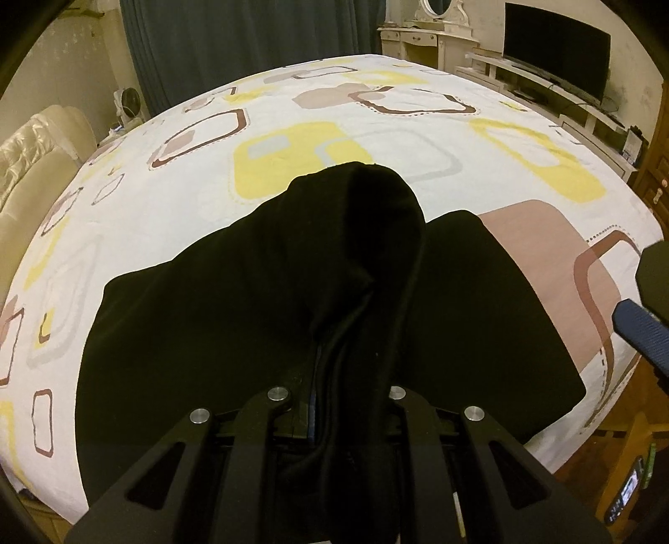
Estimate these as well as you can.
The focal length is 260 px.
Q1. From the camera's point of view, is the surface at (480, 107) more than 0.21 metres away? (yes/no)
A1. yes

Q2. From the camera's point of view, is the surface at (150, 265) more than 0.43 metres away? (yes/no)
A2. no

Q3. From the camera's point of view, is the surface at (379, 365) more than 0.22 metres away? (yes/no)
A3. no

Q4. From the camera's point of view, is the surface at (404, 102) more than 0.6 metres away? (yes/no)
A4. no

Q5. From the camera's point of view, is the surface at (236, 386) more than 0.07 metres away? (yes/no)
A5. yes

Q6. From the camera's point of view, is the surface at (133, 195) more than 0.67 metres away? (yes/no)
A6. no

